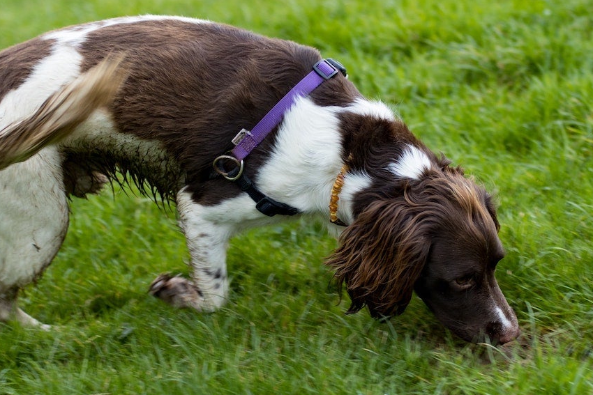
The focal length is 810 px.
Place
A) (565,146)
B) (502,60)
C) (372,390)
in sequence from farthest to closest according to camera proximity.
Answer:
(502,60)
(565,146)
(372,390)

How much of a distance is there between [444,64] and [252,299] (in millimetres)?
1885

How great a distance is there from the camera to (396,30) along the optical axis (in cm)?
458

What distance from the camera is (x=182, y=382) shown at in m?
2.44

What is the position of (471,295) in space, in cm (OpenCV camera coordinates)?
(57, 32, 261)

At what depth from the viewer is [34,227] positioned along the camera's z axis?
9.68 ft

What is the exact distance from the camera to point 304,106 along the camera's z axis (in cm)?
288

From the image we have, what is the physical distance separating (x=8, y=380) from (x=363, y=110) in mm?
1504

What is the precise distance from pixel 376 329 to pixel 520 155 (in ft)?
4.14

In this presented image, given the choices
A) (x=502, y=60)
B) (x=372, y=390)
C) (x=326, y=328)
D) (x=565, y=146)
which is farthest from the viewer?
(x=502, y=60)

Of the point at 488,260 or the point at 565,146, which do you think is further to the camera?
the point at 565,146

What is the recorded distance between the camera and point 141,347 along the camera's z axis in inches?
109

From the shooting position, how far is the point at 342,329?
2.76m

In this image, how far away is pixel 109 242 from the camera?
3537mm

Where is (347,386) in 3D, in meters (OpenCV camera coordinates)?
(0.15, 0.55, 2.35)

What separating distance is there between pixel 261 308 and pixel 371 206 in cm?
59

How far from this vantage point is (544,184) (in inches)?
129

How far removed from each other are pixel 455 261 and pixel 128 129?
1253 mm

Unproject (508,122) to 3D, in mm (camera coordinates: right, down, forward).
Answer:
(978, -342, 3670)

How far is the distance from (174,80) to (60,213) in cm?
64

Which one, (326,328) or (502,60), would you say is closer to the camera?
(326,328)

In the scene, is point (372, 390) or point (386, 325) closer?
point (372, 390)

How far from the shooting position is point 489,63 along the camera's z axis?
4143 mm
